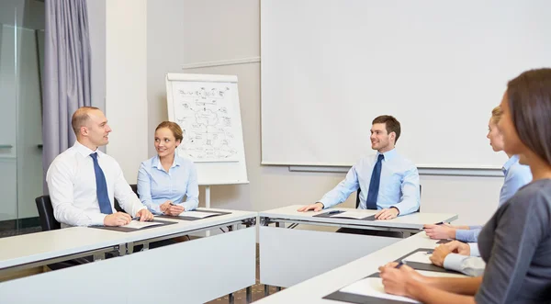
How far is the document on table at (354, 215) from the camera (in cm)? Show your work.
Edges: (329, 216), (374, 214)
True size ≈ 26.9 cm
Apparent size = sqrt((374 - 329)^2 + (216 - 214)^2) = 45 px
Focal length ≈ 500 px
Depth = focal length * true size / apparent size = 500 * 26.9 / 45 = 298.9 cm
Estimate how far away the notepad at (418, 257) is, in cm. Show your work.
Edges: (402, 259), (430, 260)
True size ≈ 10.3 cm
Apparent size = sqrt((430 - 402)^2 + (260 - 259)^2) = 28 px
Depth = focal length * true size / apparent size = 500 * 10.3 / 28 = 183.9 cm
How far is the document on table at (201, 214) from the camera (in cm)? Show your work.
Edges: (182, 212), (216, 215)
True size ≈ 22.1 cm
Apparent size = sqrt((216 - 182)^2 + (215 - 212)^2) = 34 px
Depth = focal length * true size / apparent size = 500 * 22.1 / 34 = 325.0 cm
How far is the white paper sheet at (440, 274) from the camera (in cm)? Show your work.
Edges: (417, 272), (466, 276)
True size ≈ 15.5 cm
Apparent size = sqrt((466 - 417)^2 + (276 - 272)^2) = 49 px
Depth = focal length * true size / apparent size = 500 * 15.5 / 49 = 158.2 cm
